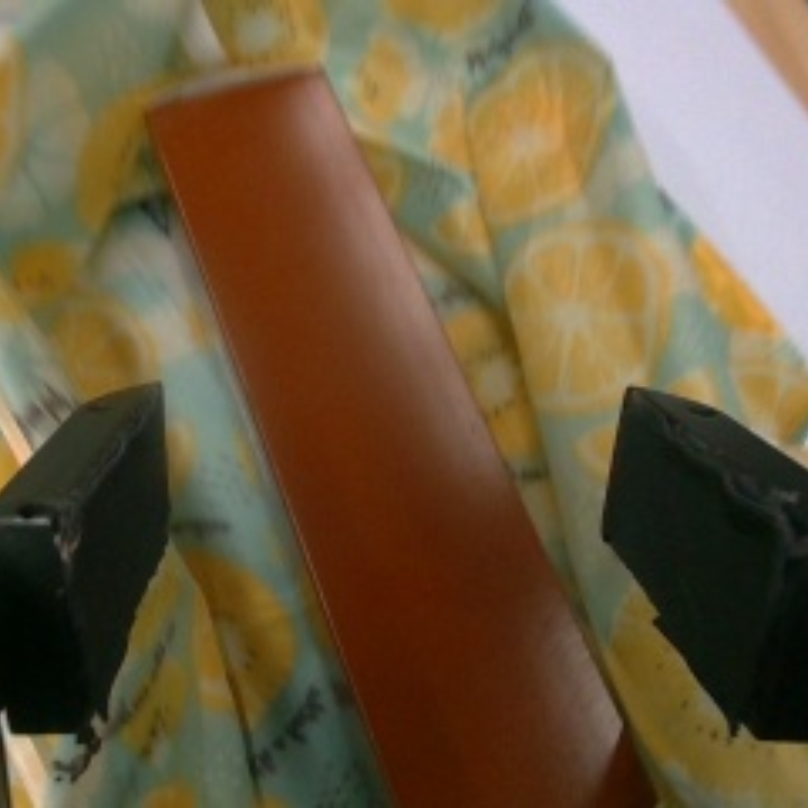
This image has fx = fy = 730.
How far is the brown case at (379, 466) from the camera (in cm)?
16.3
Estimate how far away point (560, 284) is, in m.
0.18
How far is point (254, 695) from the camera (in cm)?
18.7
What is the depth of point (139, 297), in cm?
21.9
